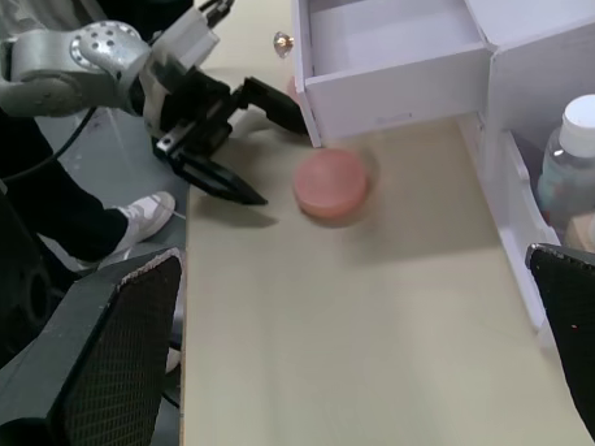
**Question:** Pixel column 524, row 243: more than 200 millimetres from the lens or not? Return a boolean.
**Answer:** true

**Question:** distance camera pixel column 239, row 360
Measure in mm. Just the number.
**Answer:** 327

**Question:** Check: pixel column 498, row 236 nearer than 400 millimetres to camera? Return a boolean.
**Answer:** true

